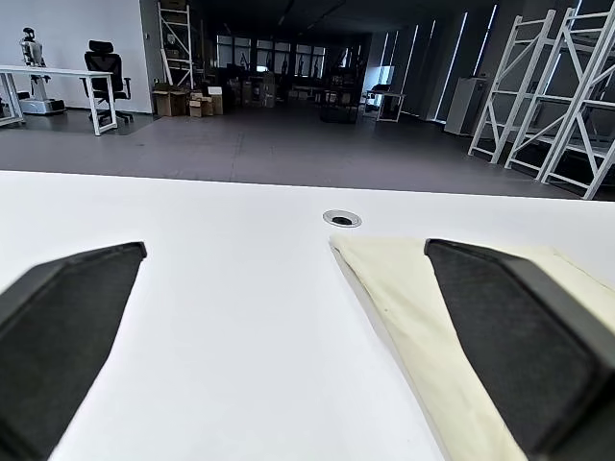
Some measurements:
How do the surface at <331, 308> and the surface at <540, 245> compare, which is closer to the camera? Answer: Closer: the surface at <331, 308>
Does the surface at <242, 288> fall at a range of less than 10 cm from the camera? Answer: nope
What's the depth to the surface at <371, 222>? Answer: It's roughly 48.6 cm from the lens.
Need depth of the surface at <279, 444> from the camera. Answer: 17.4 cm or so.
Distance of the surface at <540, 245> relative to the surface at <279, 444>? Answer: Roughly 52.0 cm in a straight line.
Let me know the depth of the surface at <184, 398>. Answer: Close to 19.3 cm.
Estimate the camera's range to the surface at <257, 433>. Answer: About 17.8 cm.
